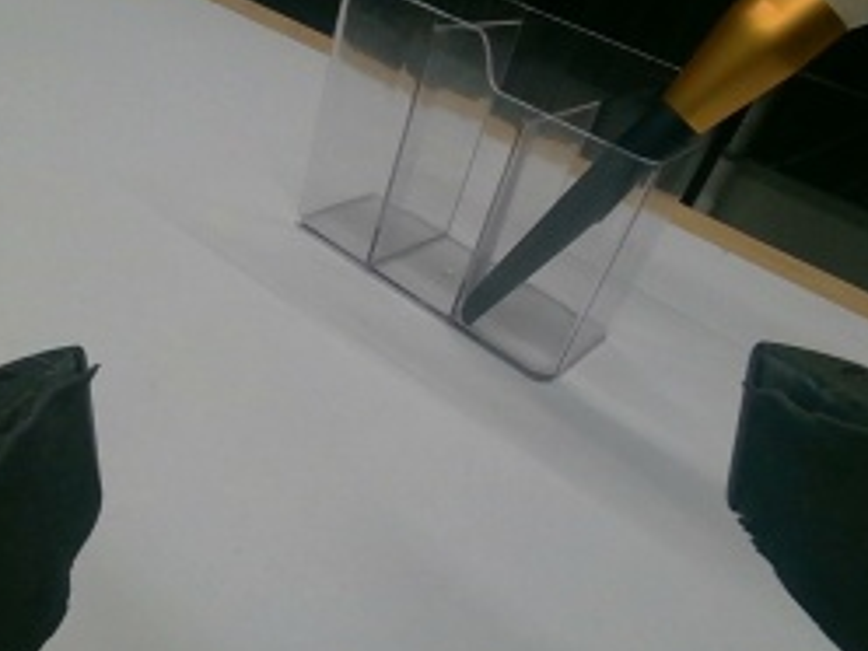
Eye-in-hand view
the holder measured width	12.5 centimetres.
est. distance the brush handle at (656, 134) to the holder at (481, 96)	5.6 centimetres.
